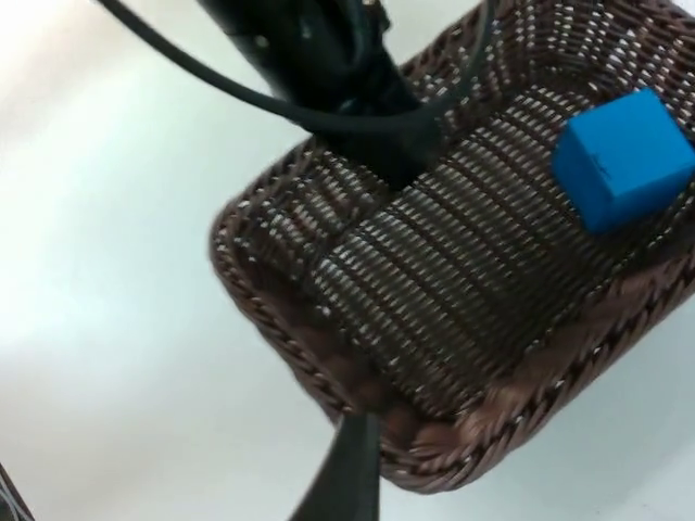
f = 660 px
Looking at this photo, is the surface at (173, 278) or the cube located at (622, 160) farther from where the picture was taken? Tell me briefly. The surface at (173, 278), by depth.
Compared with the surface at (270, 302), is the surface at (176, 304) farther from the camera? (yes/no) yes
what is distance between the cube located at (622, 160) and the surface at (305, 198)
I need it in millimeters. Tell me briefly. They're about 185 mm apart.
